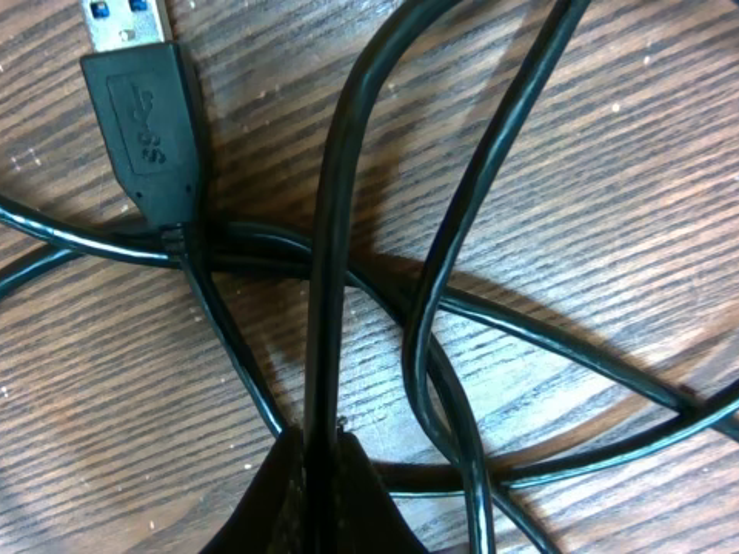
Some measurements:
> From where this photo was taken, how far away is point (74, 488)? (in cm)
12.1
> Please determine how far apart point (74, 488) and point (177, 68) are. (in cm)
10.7
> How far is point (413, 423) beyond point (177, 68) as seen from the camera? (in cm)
4.2
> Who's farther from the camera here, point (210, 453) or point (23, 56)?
point (210, 453)
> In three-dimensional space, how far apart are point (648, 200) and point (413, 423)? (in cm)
6.9
